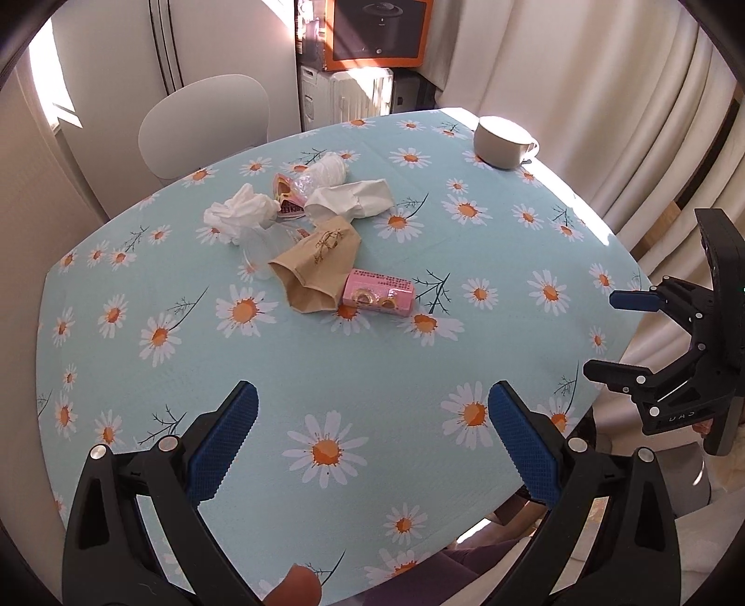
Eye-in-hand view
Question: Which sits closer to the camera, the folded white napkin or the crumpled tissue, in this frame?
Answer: The crumpled tissue.

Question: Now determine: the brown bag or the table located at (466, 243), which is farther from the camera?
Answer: The table.

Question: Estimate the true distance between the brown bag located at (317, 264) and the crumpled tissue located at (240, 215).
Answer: Approx. 9.9 cm.

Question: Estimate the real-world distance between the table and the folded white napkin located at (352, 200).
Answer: Approx. 14.5 cm.

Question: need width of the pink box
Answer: Approx. 3.3 cm.

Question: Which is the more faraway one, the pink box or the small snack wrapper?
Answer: The small snack wrapper.

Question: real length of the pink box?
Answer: Approx. 6.3 cm.

